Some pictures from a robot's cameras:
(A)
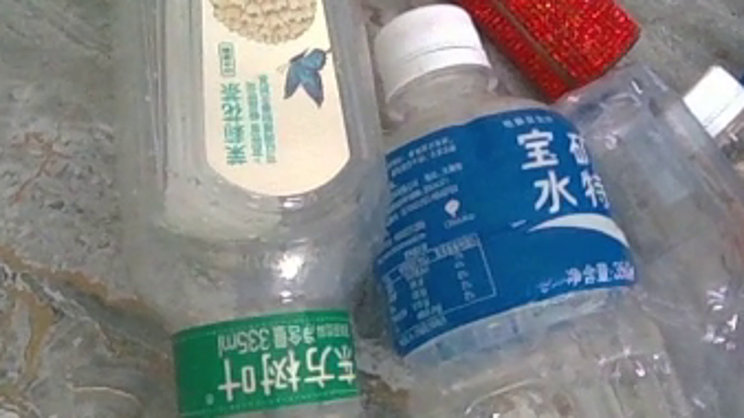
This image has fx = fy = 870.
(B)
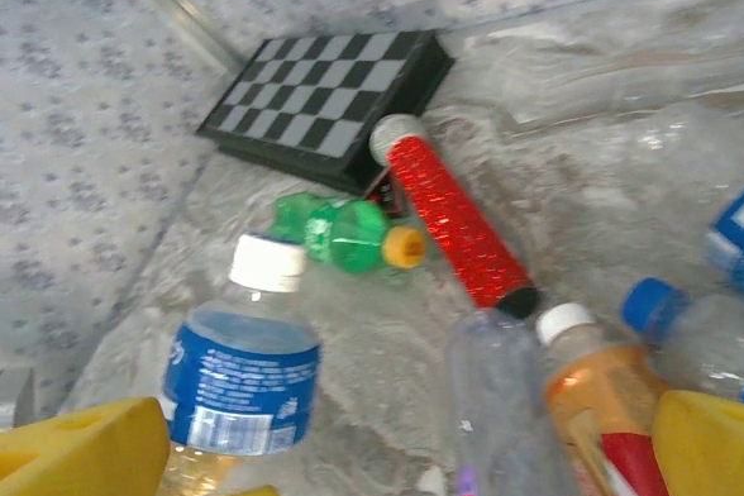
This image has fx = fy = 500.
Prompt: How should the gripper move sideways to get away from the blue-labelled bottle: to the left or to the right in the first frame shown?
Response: Left.

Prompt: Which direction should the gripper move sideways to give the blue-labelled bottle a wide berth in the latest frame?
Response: Right.

